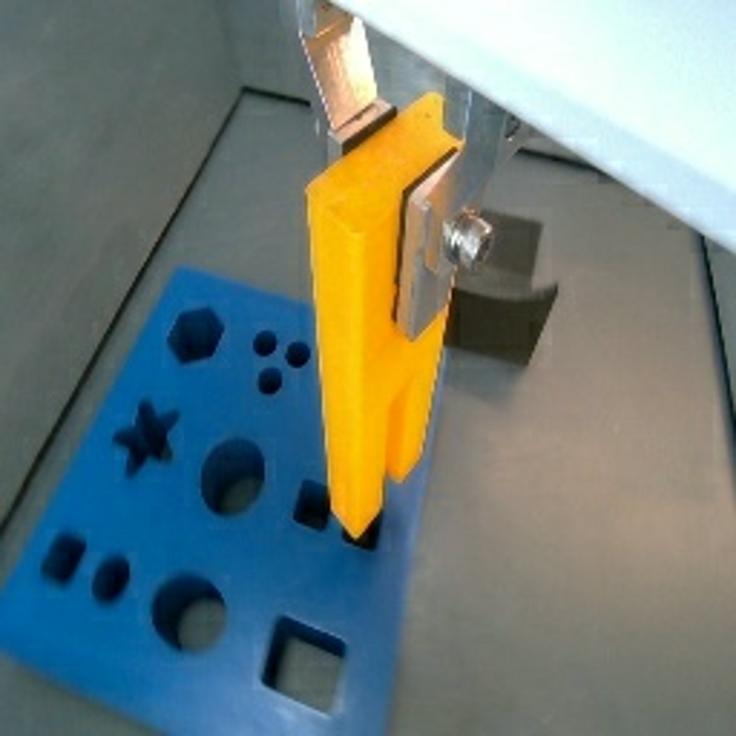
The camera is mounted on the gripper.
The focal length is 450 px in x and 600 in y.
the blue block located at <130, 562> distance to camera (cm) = 27.0
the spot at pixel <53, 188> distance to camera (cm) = 36.6
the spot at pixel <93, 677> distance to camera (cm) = 24.3
